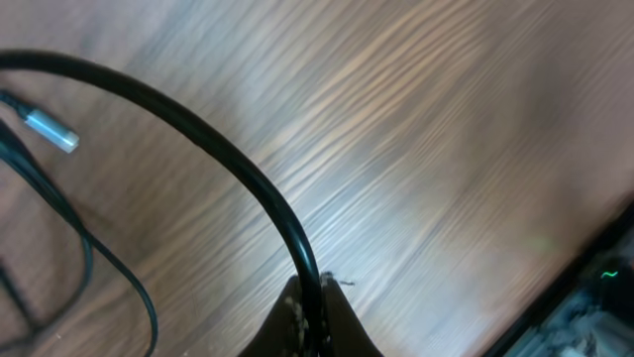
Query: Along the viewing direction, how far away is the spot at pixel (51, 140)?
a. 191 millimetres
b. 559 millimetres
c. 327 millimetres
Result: a
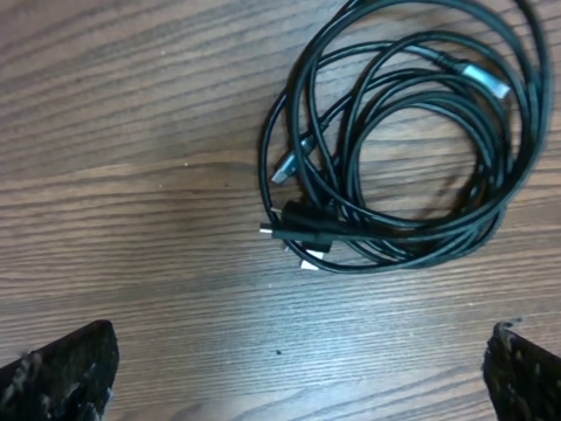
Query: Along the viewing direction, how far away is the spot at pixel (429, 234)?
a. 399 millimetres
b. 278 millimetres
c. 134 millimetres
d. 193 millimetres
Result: d
